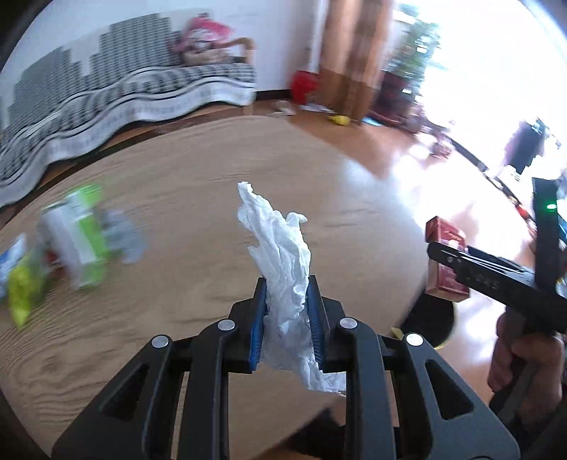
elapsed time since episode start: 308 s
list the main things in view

table, tissue, two black grippers, red pack, colourful wrappers, covered seat, cushion, curtain, plant, hand

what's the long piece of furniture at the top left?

a bench or sofa with a striped cover

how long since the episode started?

It has been 308 s since the episode started.

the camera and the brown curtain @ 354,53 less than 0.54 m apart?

No.

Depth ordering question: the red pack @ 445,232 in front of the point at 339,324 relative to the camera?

No.

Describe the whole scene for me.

A black gripper holds a crumpled white tissue over a wooden table in a bright room. Some colourful packaging sits on the left of the table, and a second gripper on the right, with a hand near it, holds a red pack. A covered seat, a curtain and a plant are in the background.

